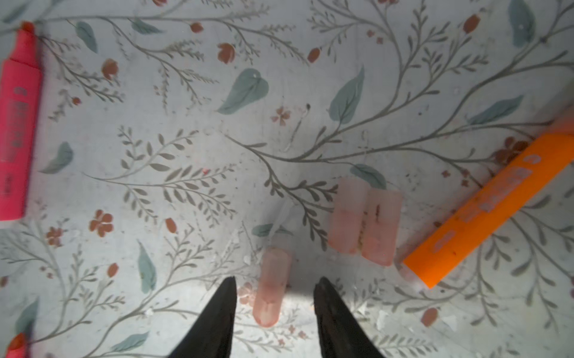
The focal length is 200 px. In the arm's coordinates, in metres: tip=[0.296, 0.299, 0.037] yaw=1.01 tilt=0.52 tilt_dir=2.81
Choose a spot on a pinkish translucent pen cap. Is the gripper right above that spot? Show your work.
Pinkish translucent pen cap: at (347, 239)
Where the gripper would land: (279, 267)
Error right in the image ≈ 0.037 m
Error up in the image ≈ 0.018 m
Image right, in the arm's axes = (cos(yaw), sin(yaw)) = (cos(1.01), sin(1.01)) = (0.532, 0.847)
Image up, in the arm's axes = (-sin(yaw), cos(yaw)) = (-0.847, 0.532)
Move = error right · image right + error up · image up = 0.037 · (0.532, 0.847) + 0.018 · (-0.847, 0.532) = (0.004, 0.041) m
New position = tip + move = (0.296, 0.299) + (0.004, 0.041) = (0.300, 0.340) m
Length of the move = √(0.004² + 0.041²) = 0.041 m
Lined up (within 0.02 m)? 0.041 ≥ 0.02, so no
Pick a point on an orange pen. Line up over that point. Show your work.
Orange pen: at (485, 204)
Where the gripper would land: (279, 267)
Error right in the image ≈ 0.102 m
Error up in the image ≈ 0.037 m
Image right, in the arm's axes = (cos(yaw), sin(yaw)) = (cos(1.01), sin(1.01)) = (0.532, 0.847)
Image up, in the arm's axes = (-sin(yaw), cos(yaw)) = (-0.847, 0.532)
Move = error right · image right + error up · image up = 0.102 · (0.532, 0.847) + 0.037 · (-0.847, 0.532) = (0.023, 0.106) m
New position = tip + move = (0.296, 0.299) + (0.023, 0.106) = (0.319, 0.405) m
Length of the move = √(0.023² + 0.106²) = 0.108 m
Already lined up (within 0.02 m)? 0.108 ≥ 0.02, so no
